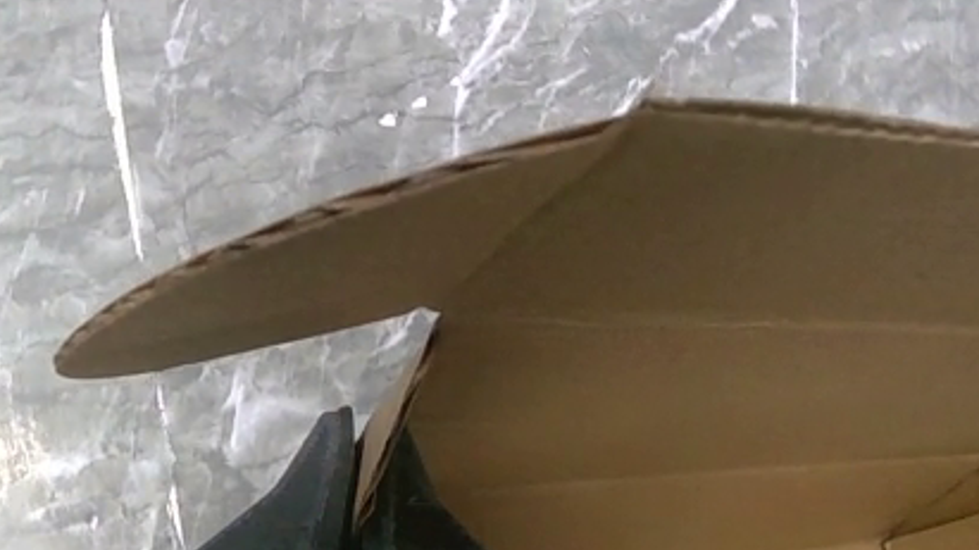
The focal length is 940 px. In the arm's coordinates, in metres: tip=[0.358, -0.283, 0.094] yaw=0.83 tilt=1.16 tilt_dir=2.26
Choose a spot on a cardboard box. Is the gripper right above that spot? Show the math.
Cardboard box: pixel (896, 479)
Going straight down, the gripper lands at: (279, 483)
Error right in the image ≈ 0.142 m
Error up in the image ≈ 0.003 m
Image right, in the arm's axes = (cos(yaw), sin(yaw)) = (cos(0.83), sin(0.83)) = (0.675, 0.738)
Image up, in the arm's axes = (-sin(yaw), cos(yaw)) = (-0.738, 0.675)
Move = error right × image right + error up × image up = 0.142 × (0.675, 0.738) + 0.003 × (-0.738, 0.675) = (0.094, 0.107) m
Goal = tip + move = (0.358, -0.283) + (0.094, 0.107) = (0.452, -0.176) m
Distance to move = √(0.094² + 0.107²) = 0.142 m
Lined up (within 0.02 m)? 0.142 ≥ 0.02, so no
